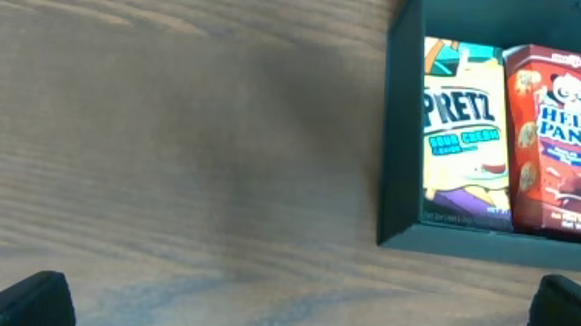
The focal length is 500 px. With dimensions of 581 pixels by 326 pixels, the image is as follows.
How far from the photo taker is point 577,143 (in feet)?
1.120

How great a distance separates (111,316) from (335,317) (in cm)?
14.6

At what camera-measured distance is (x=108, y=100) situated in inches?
14.73

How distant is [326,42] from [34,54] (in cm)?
22.9

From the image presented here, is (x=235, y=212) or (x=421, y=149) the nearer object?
(x=421, y=149)

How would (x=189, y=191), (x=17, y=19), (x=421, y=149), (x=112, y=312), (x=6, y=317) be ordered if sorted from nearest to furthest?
(x=6, y=317) < (x=421, y=149) < (x=112, y=312) < (x=189, y=191) < (x=17, y=19)

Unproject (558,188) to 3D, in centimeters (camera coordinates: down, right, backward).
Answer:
(1.7, 17.8, -32.9)

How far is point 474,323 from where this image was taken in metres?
0.347

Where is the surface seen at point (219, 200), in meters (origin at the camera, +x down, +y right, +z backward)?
(0.026, -0.050, -0.358)

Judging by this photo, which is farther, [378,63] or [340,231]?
[378,63]

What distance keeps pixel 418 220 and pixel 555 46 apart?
0.222 m

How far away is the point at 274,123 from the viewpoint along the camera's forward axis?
0.380 metres

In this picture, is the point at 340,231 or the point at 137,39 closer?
the point at 340,231

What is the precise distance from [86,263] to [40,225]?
0.042 metres

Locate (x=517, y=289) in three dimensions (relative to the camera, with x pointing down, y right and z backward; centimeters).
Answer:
(8.9, 16.0, -35.7)

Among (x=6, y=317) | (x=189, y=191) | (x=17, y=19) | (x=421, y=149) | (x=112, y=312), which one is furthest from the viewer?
(x=17, y=19)

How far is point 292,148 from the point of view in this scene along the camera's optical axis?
37.5 centimetres

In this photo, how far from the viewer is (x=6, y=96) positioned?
368mm

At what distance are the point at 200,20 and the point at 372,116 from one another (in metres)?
0.160

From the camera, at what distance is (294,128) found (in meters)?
0.380

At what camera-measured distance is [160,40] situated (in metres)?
0.393

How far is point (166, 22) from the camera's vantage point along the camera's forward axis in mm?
399

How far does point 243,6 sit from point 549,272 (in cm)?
31.2
